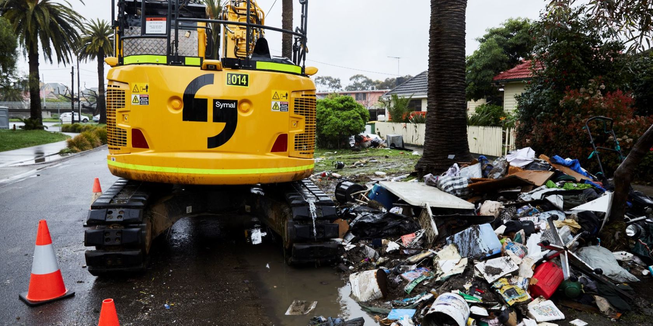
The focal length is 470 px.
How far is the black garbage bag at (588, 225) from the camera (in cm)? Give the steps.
Edges: (589, 210), (589, 235)
Real size ~ 29.1 cm
Size in the image = 235 - 210 = 25 px
Distance = focal length * real size / size in the image = 470 * 29.1 / 25 = 547.1 cm
